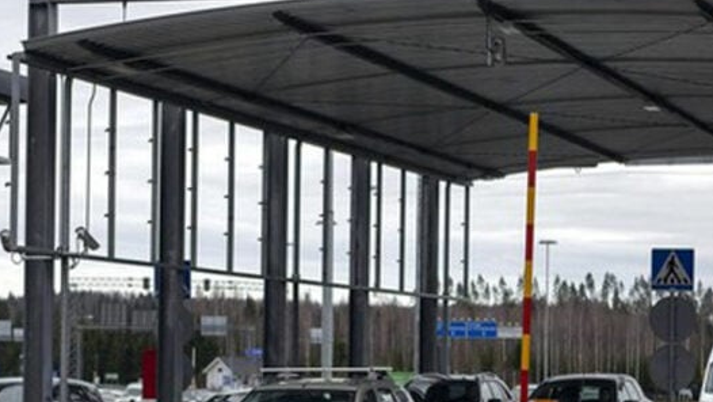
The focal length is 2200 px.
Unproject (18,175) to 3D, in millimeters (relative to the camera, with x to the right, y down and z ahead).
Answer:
(-4546, -337, 29528)

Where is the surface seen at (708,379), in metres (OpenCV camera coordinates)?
(6.89, 3.49, 42.99)

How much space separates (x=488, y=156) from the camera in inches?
1636

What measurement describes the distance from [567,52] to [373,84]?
3.96m

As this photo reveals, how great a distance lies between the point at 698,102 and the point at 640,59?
14.7 ft

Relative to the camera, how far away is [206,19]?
1018 inches

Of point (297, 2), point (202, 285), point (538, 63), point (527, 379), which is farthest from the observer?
point (202, 285)

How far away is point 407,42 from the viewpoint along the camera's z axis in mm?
28123

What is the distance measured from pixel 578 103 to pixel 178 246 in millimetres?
6486

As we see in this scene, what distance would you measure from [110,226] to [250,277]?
619cm

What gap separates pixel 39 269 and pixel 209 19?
5051 mm

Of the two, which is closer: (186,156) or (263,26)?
(263,26)

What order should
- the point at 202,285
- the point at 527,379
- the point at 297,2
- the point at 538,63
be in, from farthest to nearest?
the point at 202,285 → the point at 538,63 → the point at 297,2 → the point at 527,379

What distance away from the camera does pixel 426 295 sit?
45.3 meters

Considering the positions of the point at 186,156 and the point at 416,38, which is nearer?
the point at 416,38

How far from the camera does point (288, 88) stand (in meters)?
32.1

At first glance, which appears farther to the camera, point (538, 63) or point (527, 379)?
point (538, 63)

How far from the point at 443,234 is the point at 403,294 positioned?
243 cm

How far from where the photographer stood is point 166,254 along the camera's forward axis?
33405 millimetres

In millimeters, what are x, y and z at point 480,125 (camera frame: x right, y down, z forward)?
(2062, -1249, 36645)

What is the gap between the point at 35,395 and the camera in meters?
28.8

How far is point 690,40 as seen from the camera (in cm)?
2700

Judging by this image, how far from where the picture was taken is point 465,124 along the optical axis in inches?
1435
